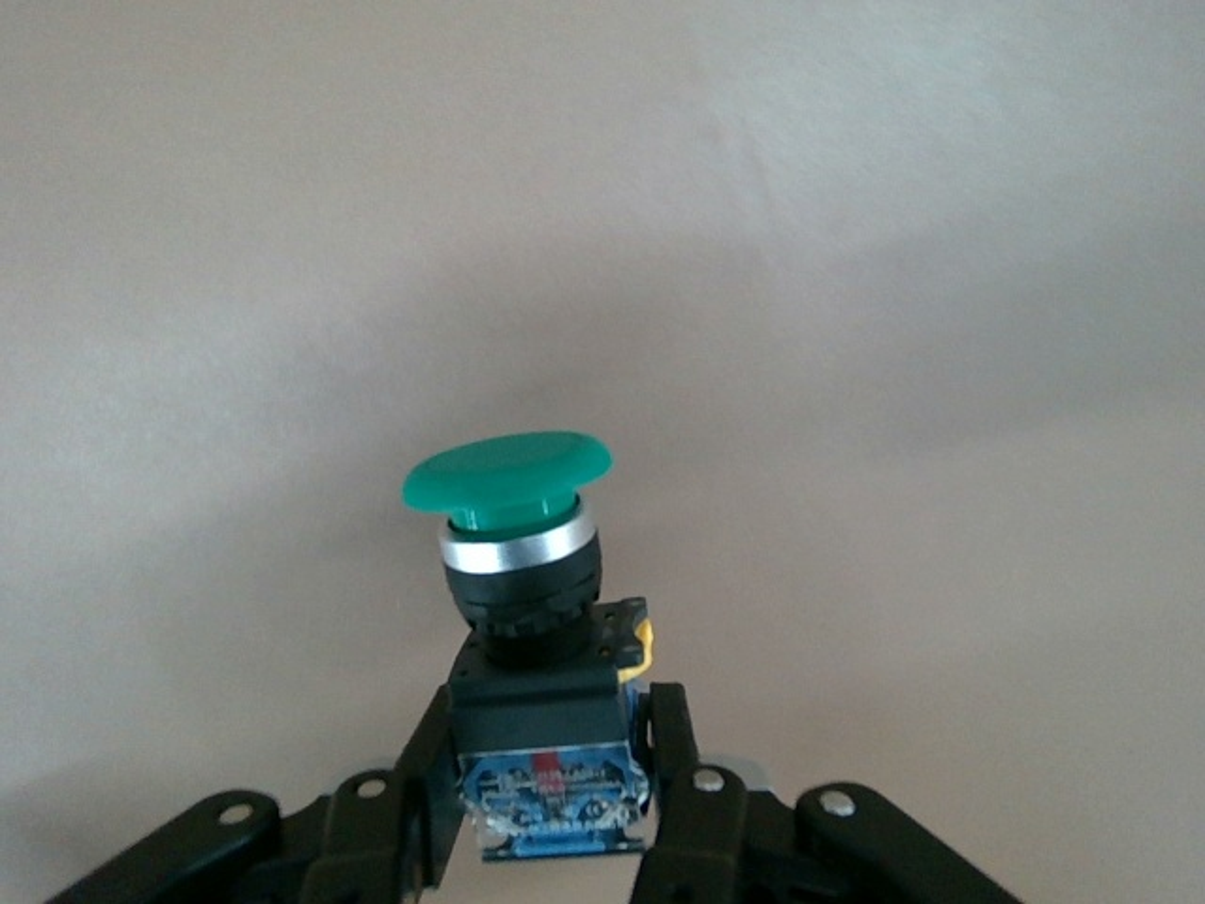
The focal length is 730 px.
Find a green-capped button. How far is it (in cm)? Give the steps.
Position in the image: (513, 484)
Endpoints: (410, 506), (609, 466)
Apparent size = √((609 − 410)² + (506 − 466)²) = 203 px
Actual size ≈ 3.6 cm
Depth = focal length × actual size / apparent size = 730 × 3.6 / 203 = 12.9 cm
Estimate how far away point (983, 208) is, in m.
0.26
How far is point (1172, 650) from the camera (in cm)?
30.2
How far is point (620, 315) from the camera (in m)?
0.28
